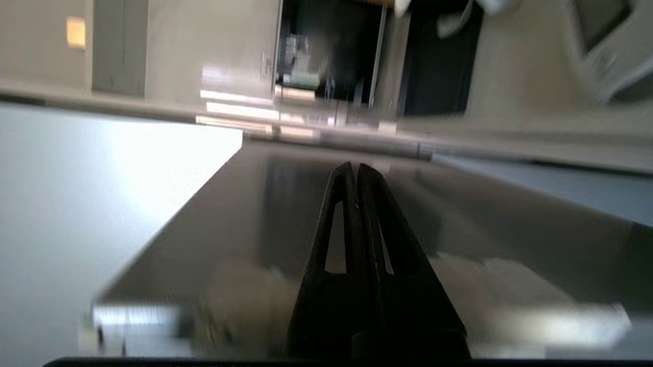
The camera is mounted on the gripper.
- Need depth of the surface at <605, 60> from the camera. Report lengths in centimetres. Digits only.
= 23.1
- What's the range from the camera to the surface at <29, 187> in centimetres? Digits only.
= 61.5
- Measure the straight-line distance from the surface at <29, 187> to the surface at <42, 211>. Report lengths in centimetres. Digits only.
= 4.8
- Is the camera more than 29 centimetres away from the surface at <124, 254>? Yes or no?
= yes
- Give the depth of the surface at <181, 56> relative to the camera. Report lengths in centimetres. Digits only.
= 114.1
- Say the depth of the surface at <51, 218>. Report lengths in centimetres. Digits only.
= 63.0
